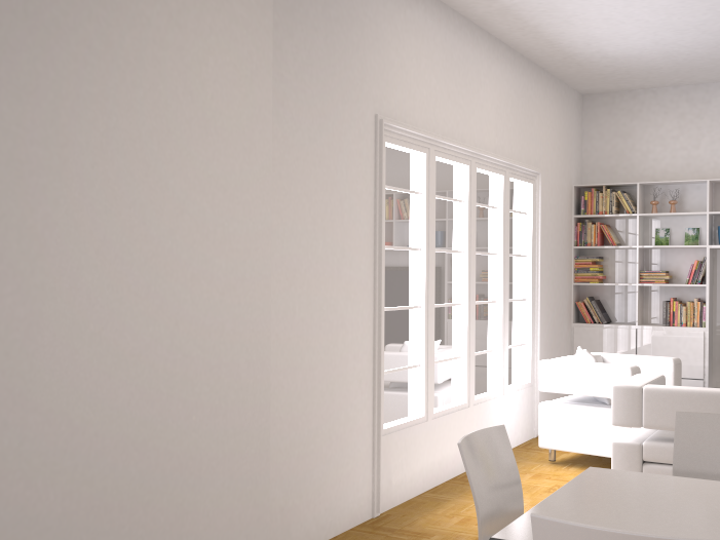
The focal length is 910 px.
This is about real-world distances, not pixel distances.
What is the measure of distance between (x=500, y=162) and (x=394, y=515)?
326cm

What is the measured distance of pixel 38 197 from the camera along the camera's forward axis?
3.10m

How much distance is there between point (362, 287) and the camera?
5.56 m

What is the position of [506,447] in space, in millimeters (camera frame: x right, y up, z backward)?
(585, -707, -3644)

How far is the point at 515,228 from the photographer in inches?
324

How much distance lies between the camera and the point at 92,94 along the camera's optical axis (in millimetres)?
3322

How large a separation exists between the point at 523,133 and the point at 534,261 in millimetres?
1197

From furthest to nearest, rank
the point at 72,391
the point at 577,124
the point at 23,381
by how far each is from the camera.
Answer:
the point at 577,124, the point at 72,391, the point at 23,381

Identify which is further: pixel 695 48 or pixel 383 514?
pixel 695 48

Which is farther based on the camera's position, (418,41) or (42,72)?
(418,41)

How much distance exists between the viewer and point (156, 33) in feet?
11.9

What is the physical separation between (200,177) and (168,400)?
956 mm

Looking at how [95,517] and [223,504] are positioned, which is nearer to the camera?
[95,517]

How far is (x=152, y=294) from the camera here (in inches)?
142

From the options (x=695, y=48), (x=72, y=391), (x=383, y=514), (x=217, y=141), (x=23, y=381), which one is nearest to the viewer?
(x=23, y=381)

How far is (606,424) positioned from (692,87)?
4.21 meters

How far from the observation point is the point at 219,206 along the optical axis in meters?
4.00

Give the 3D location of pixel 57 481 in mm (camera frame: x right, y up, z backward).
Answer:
(-1068, -748, -3175)

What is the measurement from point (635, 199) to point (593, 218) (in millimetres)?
469

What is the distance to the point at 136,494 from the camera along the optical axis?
11.6ft

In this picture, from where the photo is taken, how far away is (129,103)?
11.5 ft

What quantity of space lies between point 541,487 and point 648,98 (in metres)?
4.92

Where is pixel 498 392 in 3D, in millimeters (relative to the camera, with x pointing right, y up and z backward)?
(1172, -1039, -7734)
